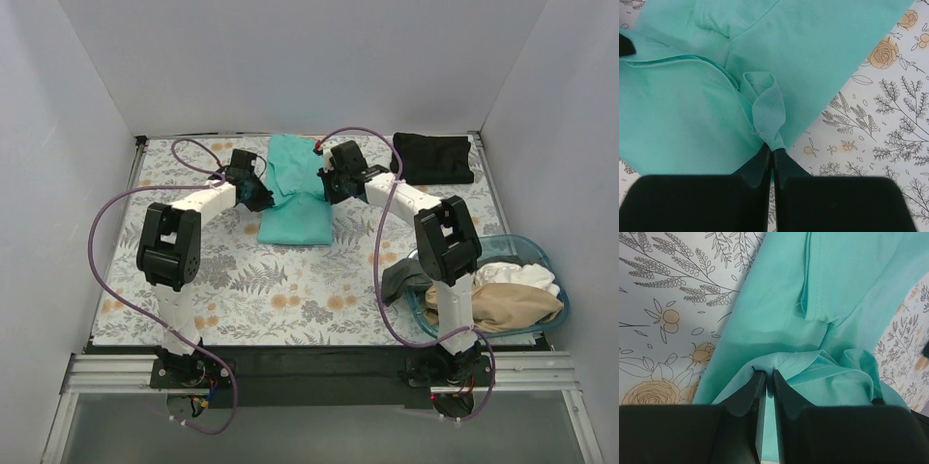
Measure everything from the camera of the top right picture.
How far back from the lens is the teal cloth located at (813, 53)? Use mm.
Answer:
182
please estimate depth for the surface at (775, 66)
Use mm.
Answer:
182
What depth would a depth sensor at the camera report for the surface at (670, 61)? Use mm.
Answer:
168
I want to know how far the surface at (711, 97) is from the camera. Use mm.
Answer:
165
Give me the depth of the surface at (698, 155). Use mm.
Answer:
189
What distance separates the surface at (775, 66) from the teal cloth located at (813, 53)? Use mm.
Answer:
38
